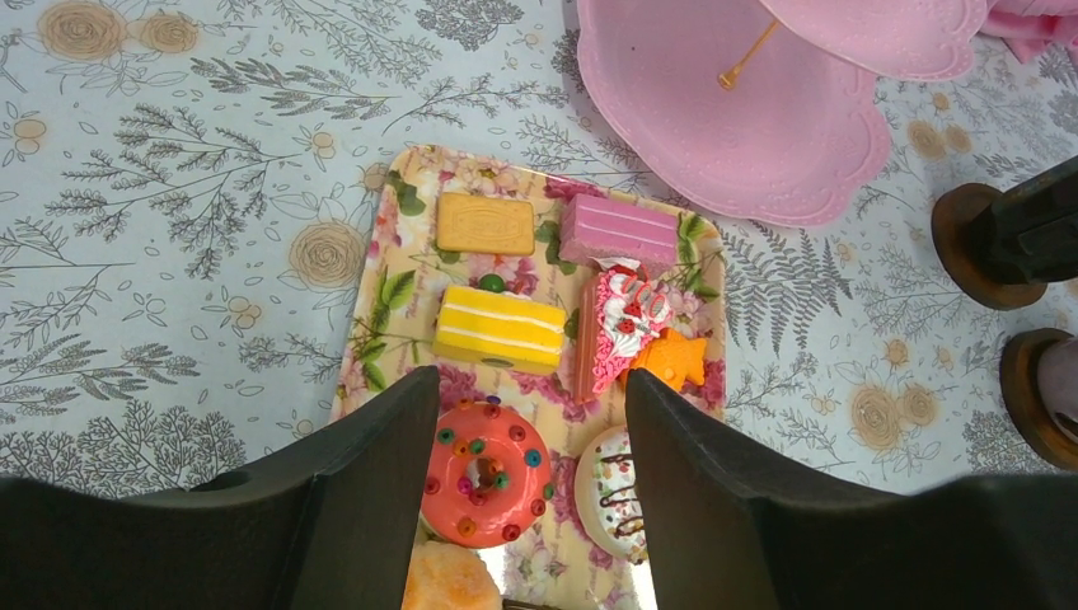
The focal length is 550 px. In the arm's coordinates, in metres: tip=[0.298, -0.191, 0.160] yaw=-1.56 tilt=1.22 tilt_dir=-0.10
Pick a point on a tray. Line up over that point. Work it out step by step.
Tray: pixel (362, 343)
Spot straight below the gripper: (464, 428)
Offset right in the picture ≈ -0.051 m
Offset up in the picture ≈ 0.044 m
Picture right, in the arm's axes = (cos(yaw), sin(yaw)) = (cos(-1.56), sin(-1.56)) = (0.011, -1.000)
Picture up, in the arm's axes = (-sin(yaw), cos(yaw)) = (1.000, 0.011)
Move = offset right × picture right + offset up × picture up = -0.051 × (0.011, -1.000) + 0.044 × (1.000, 0.011) = (0.043, 0.051) m
Target = tip + move = (0.298, -0.191) + (0.043, 0.051) = (0.341, -0.140) m
Length of the move = √(0.043² + 0.051²) = 0.067 m
Lined up to begin with (within 0.02 m)? 0.067 ≥ 0.02, so no
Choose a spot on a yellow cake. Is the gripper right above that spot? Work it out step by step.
Yellow cake: pixel (500, 329)
Spot straight below the gripper: (464, 428)
Offset right in the picture ≈ 0.017 m
Offset up in the picture ≈ 0.049 m
Picture right, in the arm's axes = (cos(yaw), sin(yaw)) = (cos(-1.56), sin(-1.56)) = (0.011, -1.000)
Picture up, in the arm's axes = (-sin(yaw), cos(yaw)) = (1.000, 0.011)
Move = offset right × picture right + offset up × picture up = 0.017 × (0.011, -1.000) + 0.049 × (1.000, 0.011) = (0.049, -0.016) m
Target = tip + move = (0.298, -0.191) + (0.049, -0.016) = (0.347, -0.207) m
Length of the move = √(0.049² + (-0.016)²) = 0.052 m
Lined up (within 0.02 m)? 0.052 ≥ 0.02, so no
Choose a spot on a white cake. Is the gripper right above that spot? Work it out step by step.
White cake: pixel (613, 477)
Spot straight below the gripper: (464, 428)
Offset right in the picture ≈ 0.074 m
Offset up in the picture ≈ -0.022 m
Picture right, in the arm's axes = (cos(yaw), sin(yaw)) = (cos(-1.56), sin(-1.56)) = (0.011, -1.000)
Picture up, in the arm's axes = (-sin(yaw), cos(yaw)) = (1.000, 0.011)
Move = offset right × picture right + offset up × picture up = 0.074 × (0.011, -1.000) + (-0.022) × (1.000, 0.011) = (-0.021, -0.074) m
Target = tip + move = (0.298, -0.191) + (-0.021, -0.074) = (0.277, -0.265) m
Length of the move = √((-0.021)² + (-0.074)²) = 0.077 m
Lined up (within 0.02 m)? 0.077 ≥ 0.02, so no
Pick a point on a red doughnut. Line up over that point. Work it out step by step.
Red doughnut: pixel (484, 473)
Spot straight below the gripper: (464, 428)
Offset right in the picture ≈ 0.011 m
Offset up in the picture ≈ -0.020 m
Picture right, in the arm's axes = (cos(yaw), sin(yaw)) = (cos(-1.56), sin(-1.56)) = (0.011, -1.000)
Picture up, in the arm's axes = (-sin(yaw), cos(yaw)) = (1.000, 0.011)
Move = offset right × picture right + offset up × picture up = 0.011 × (0.011, -1.000) + (-0.020) × (1.000, 0.011) = (-0.020, -0.011) m
Target = tip + move = (0.298, -0.191) + (-0.020, -0.011) = (0.278, -0.202) m
Length of the move = √((-0.020)² + (-0.011)²) = 0.023 m
Lined up to begin with (within 0.02 m)? 0.023 ≥ 0.02, so no
